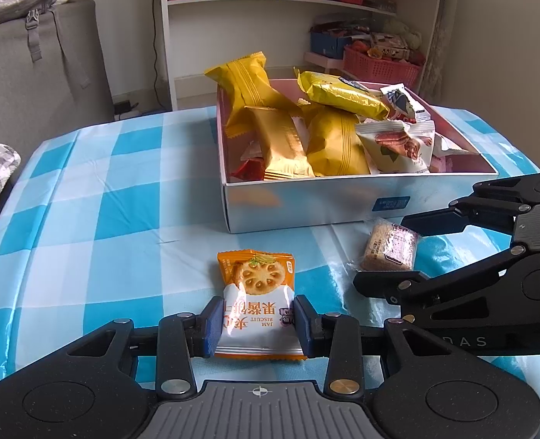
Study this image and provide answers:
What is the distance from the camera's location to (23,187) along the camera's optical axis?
23.0 cm

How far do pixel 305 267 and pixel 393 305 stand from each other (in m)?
0.066

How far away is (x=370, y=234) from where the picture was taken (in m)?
0.199

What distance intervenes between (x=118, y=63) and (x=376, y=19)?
1102mm

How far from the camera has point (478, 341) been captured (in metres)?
0.082

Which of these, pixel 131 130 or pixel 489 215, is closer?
pixel 489 215

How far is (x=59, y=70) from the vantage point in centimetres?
43.5

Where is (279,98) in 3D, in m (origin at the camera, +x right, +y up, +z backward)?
(0.010, 0.113, -0.253)

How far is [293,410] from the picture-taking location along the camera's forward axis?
51mm

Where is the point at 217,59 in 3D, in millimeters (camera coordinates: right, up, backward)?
(-221, 692, -1090)

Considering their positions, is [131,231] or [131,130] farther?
[131,130]

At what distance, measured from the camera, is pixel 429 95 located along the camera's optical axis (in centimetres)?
102.0

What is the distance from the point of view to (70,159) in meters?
0.262

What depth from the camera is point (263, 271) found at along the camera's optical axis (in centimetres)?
16.1

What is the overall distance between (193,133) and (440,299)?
0.927ft

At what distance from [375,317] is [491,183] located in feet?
0.412

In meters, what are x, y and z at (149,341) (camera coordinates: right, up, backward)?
(-0.041, -0.041, -0.085)

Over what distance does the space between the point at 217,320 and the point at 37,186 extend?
260 millimetres

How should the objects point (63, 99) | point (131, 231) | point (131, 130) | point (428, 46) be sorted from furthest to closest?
point (428, 46) > point (63, 99) > point (131, 130) > point (131, 231)

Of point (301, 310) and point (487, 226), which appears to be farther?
point (487, 226)

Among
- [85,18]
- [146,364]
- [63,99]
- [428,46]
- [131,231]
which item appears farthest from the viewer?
[428,46]

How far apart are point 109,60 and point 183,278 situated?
1.089 m

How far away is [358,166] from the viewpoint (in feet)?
0.710
